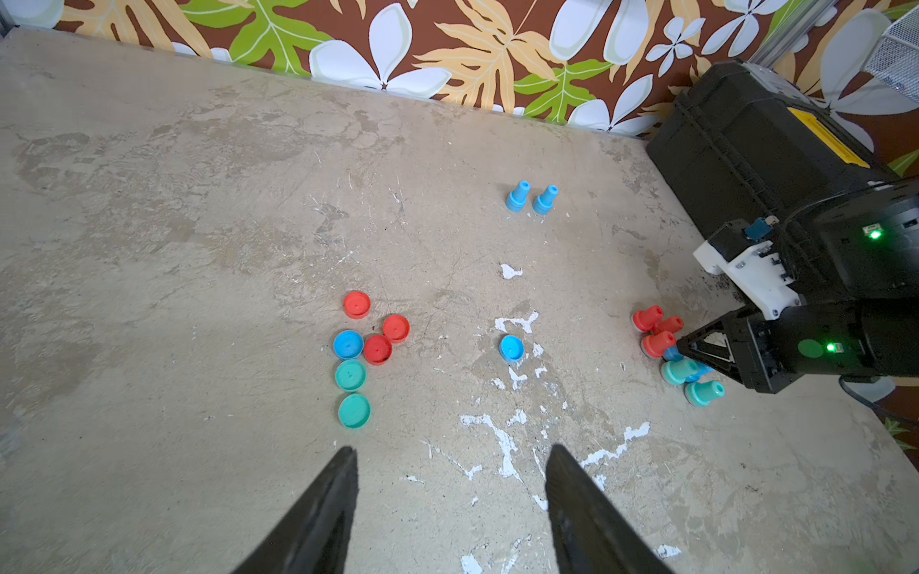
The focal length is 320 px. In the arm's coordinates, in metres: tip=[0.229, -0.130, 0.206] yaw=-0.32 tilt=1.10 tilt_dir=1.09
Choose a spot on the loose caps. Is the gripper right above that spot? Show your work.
Loose caps: at (348, 345)
Spot straight below the gripper: (379, 499)
Offset right in the picture ≈ -0.043 m
Offset up in the picture ≈ 0.112 m
Picture right, in the arm's axes = (cos(yaw), sin(yaw)) = (cos(-0.32), sin(-0.32)) = (0.949, -0.315)
Picture up, in the arm's axes = (-sin(yaw), cos(yaw)) = (0.315, 0.949)
Move = offset right · picture right + offset up · picture up = -0.043 · (0.949, -0.315) + 0.112 · (0.315, 0.949) = (-0.006, 0.120) m
New position = tip + move = (0.229, -0.130) + (-0.006, 0.120) = (0.223, -0.010) m
Length of the move = √((-0.006)² + 0.120²) = 0.120 m
Lined up (within 0.02 m)? 0.120 ≥ 0.02, so no
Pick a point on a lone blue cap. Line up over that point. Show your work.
Lone blue cap: at (510, 347)
Spot straight below the gripper: (379, 499)
Offset right in the picture ≈ 0.122 m
Offset up in the picture ≈ 0.130 m
Picture right, in the arm's axes = (cos(yaw), sin(yaw)) = (cos(-0.32), sin(-0.32)) = (0.949, -0.315)
Picture up, in the arm's axes = (-sin(yaw), cos(yaw)) = (0.315, 0.949)
Move = offset right · picture right + offset up · picture up = 0.122 · (0.949, -0.315) + 0.130 · (0.315, 0.949) = (0.157, 0.085) m
New position = tip + move = (0.229, -0.130) + (0.157, 0.085) = (0.386, -0.045) m
Length of the move = √(0.157² + 0.085²) = 0.179 m
Lined up to begin with (within 0.02 m)? 0.179 ≥ 0.02, so no
